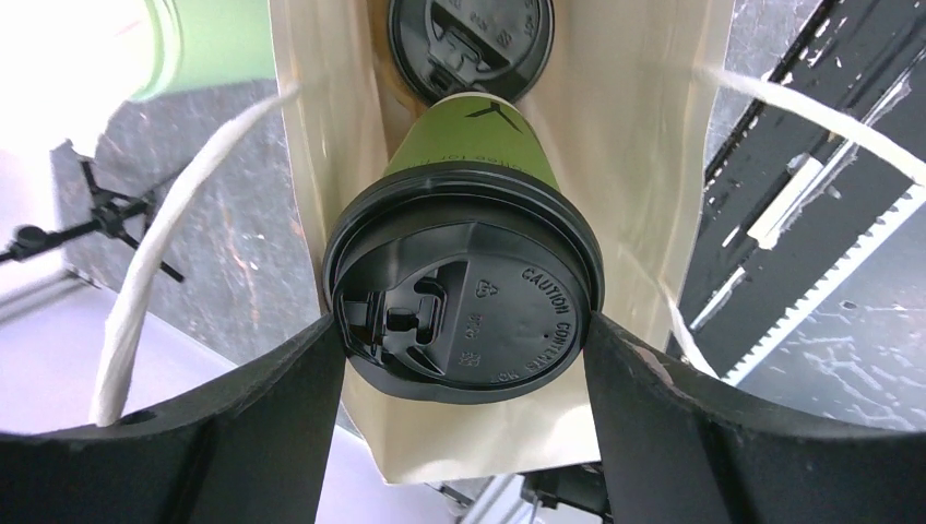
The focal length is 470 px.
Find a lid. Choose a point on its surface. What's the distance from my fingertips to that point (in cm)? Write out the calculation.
Where the fingertips would meet: pixel (464, 322), depth ≈ 14.9 cm
Lid: pixel (464, 294), depth ≈ 13.3 cm
Forward = object depth − fingertip depth = 13.3 − 14.9 = -1.6 cm
Right of the fingertips ≈ 0.0 cm
Down from the fingertips ≈ -1.0 cm
Total distance = √(forward² + right² + down²) = √((-1.6)² + 0.0² + (-1.0)²) = 1.9 cm
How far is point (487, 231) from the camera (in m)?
0.120
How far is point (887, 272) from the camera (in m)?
0.354
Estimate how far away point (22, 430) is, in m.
0.582
